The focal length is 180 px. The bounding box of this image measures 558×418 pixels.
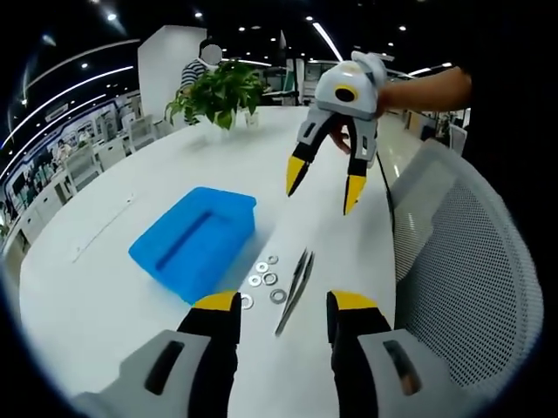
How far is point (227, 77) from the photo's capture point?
0.540m

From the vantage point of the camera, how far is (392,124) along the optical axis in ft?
13.732

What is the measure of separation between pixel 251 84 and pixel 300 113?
28.70 inches

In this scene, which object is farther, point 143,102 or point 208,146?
point 143,102

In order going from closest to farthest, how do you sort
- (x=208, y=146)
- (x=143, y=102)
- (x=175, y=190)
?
(x=175, y=190)
(x=208, y=146)
(x=143, y=102)

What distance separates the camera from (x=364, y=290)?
7.64 inches

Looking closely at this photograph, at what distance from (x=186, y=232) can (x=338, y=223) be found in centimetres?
25.2

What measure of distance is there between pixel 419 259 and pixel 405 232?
0.078 metres

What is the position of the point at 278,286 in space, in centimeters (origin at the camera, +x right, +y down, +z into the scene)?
(-0.5, 9.1, 20.8)

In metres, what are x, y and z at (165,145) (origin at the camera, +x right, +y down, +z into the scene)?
(-0.598, -0.325, 0.757)

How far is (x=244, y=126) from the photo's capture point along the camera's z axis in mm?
884

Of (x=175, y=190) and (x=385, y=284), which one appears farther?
(x=175, y=190)

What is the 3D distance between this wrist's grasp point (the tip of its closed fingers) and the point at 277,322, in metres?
0.083

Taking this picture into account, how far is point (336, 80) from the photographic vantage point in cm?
15.5

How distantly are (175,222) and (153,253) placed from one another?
0.208 feet

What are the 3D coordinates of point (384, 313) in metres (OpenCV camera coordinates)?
(0.117, 0.121, 0.165)

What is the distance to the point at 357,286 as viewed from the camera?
200 mm

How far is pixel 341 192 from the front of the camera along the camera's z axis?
366mm

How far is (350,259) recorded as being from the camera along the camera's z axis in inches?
9.19

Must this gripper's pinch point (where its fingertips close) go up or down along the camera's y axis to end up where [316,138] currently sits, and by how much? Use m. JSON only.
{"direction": "up", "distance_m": 0.149}

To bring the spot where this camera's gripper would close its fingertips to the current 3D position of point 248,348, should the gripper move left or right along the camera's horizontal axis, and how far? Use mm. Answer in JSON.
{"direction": "left", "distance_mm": 39}

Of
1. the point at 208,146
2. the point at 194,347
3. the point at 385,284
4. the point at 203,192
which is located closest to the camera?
the point at 194,347

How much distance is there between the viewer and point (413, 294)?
183mm

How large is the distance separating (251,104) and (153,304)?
2.299ft

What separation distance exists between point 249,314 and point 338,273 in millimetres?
121

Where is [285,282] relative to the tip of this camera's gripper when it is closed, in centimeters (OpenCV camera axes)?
(0.0, 3.0, 9.5)

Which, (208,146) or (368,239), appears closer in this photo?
(368,239)
